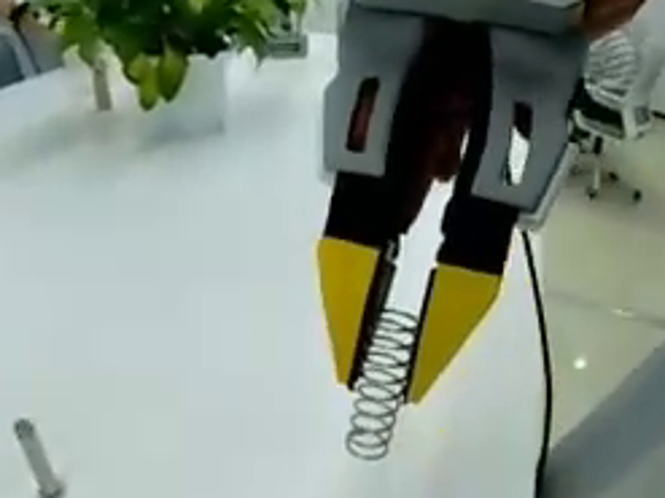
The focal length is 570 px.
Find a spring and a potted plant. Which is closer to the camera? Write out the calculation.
Spring: pixel (380, 388), depth ≈ 17.9 cm
Potted plant: pixel (154, 1), depth ≈ 64.3 cm
Comparison: 17.9 < 64.3
Closer: spring
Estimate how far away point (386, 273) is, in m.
0.178
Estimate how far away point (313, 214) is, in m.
0.594
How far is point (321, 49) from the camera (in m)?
1.511
